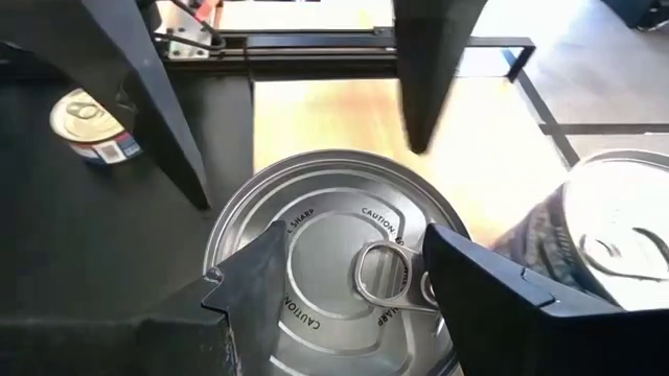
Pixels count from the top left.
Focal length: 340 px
1. How far from the camera would you say the surface at (424, 294) is?
10.2 centimeters
2. Estimate the camera's range to the surface at (374, 329).
10.0 centimeters
3. Give the 3D distance separating the surface at (294, 121) and the surface at (374, 329).
27.7 centimeters
